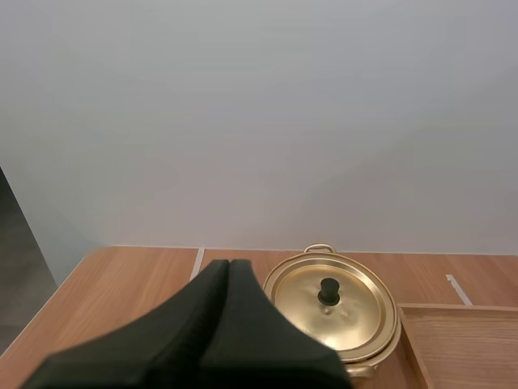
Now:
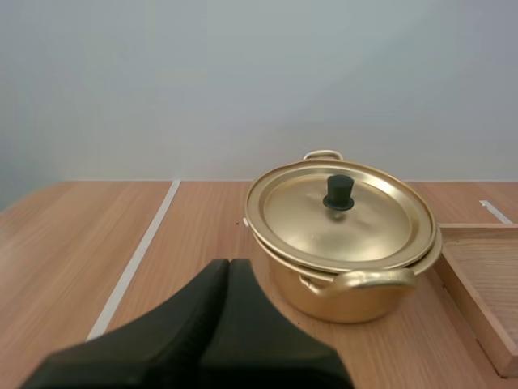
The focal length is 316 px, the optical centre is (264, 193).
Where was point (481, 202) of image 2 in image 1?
[447, 276]
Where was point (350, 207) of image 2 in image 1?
[337, 303]
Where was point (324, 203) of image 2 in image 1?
[318, 297]
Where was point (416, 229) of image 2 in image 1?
[383, 321]
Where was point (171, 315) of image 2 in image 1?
on the gripper
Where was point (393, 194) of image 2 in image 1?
[371, 286]
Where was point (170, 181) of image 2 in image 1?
[196, 249]
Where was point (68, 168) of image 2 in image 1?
[113, 236]
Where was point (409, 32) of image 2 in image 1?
[389, 149]
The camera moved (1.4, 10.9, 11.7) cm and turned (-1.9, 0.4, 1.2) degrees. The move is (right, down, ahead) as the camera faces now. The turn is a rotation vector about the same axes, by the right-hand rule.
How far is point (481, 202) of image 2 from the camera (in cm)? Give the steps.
In image 1: (447, 276)
Lens distortion: small
Corrected for the turn = (447, 276) rotated by (1.9, -0.4, -1.2) degrees = (444, 261)
Parallax in y = 261 - 202 = 59 px
Pixels from centre = 261 - 193 = 68 px
Depth = (focal length × move down - pixels from centre × move ahead) / parallax = (316 × 10.9 - 68 × 11.7) / 59 = (3444.4 - 795.6) / 59 = 2648.8 / 59 = 44.9 cm
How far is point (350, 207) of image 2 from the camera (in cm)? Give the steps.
In image 1: (337, 303)
Lens distortion: small
Corrected for the turn = (337, 303) rotated by (1.9, -0.4, -1.2) degrees = (336, 290)
Parallax in y = 290 - 207 = 83 px
Pixels from centre = 290 - 193 = 97 px
Depth = (focal length × move down - pixels from centre × move ahead) / parallax = (316 × 10.9 - 97 × 11.7) / 83 = (3444.4 - 1134.9) / 83 = 2309.5 / 83 = 27.8 cm
